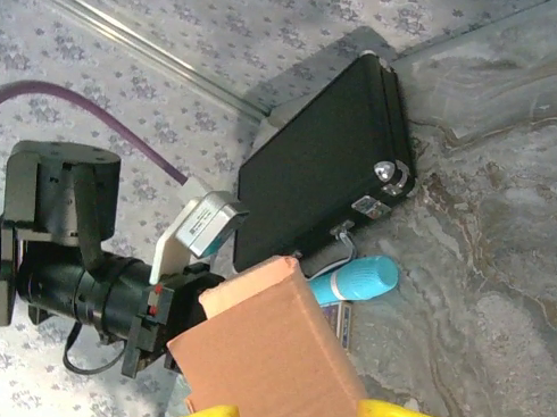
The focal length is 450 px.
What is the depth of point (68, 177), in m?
0.290
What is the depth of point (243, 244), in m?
0.641
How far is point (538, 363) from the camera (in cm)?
34.1
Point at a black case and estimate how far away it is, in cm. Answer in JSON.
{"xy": [326, 165], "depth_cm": 53.6}
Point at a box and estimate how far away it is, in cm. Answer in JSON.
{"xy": [282, 369], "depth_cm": 12.8}
